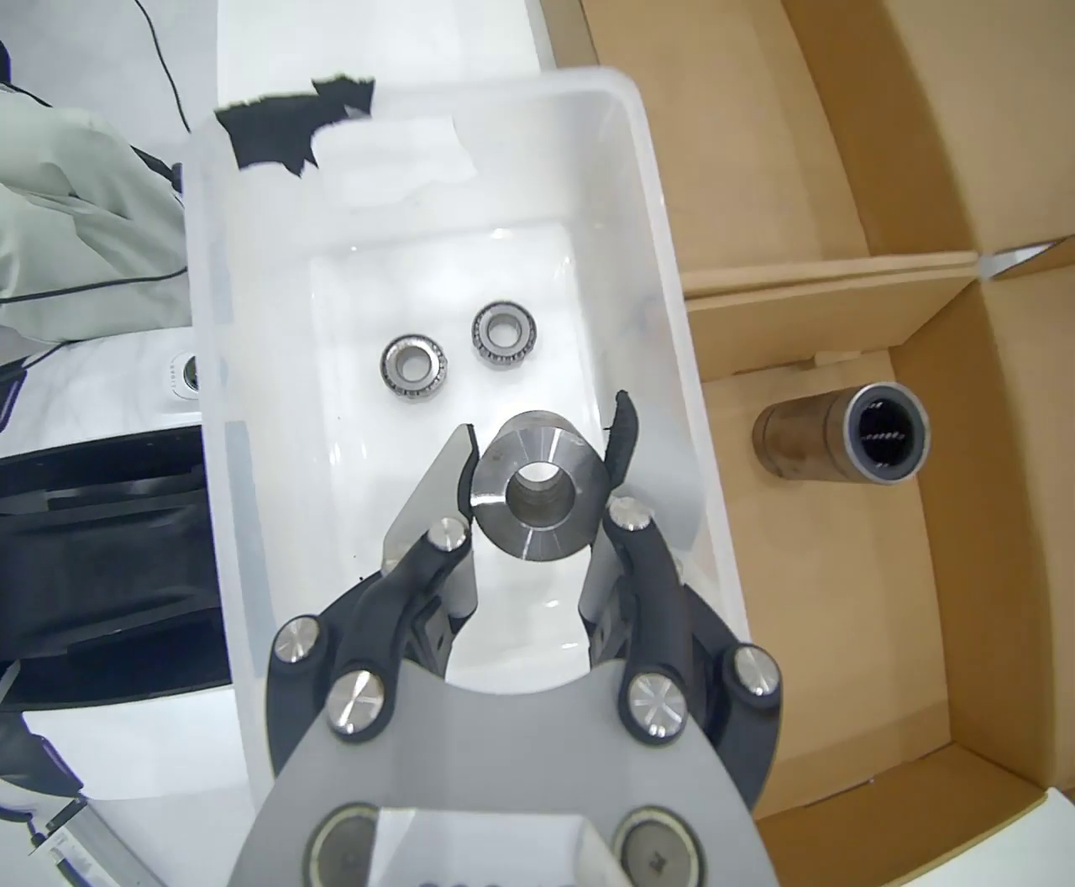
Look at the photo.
Is the short metal cylinder located at (871, 433)'s width under 7.8 cm?
Options: No | Yes
=> Yes
How far is the short metal cylinder located at (871, 433) from where the picture was taken?
Options: 10 cm | 4 cm | 20 cm | 43 cm
=> 20 cm
Camera-to-brown cardboard box located at (841, 155) range?
Options: 15 cm | 8 cm | 27 cm | 49 cm
=> 27 cm
